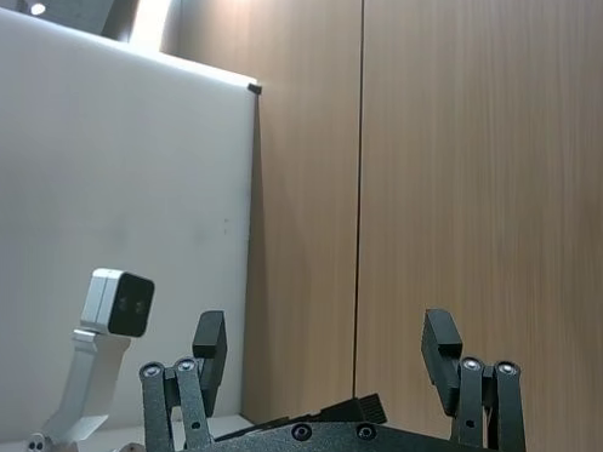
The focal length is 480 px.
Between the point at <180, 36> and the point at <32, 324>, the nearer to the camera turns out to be the point at <32, 324>.
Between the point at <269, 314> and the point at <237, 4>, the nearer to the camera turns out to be the point at <269, 314>.
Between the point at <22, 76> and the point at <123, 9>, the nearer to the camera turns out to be the point at <22, 76>.
